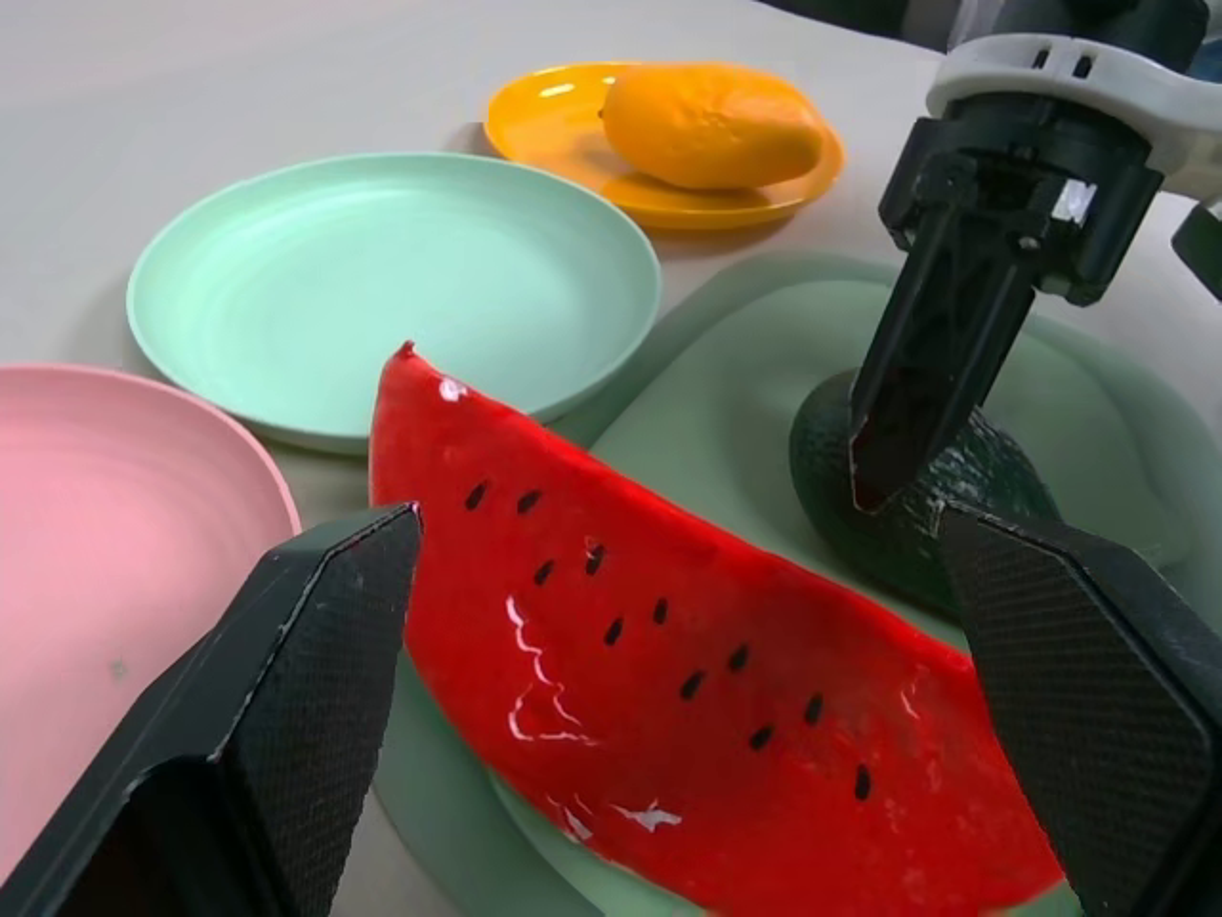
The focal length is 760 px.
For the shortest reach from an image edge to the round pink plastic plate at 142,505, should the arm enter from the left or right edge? left
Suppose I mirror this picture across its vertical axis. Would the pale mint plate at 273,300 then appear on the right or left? right
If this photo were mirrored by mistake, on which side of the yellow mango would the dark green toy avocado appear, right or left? left
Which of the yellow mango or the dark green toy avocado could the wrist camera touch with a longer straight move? the yellow mango
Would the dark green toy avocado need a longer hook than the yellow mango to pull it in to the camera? no
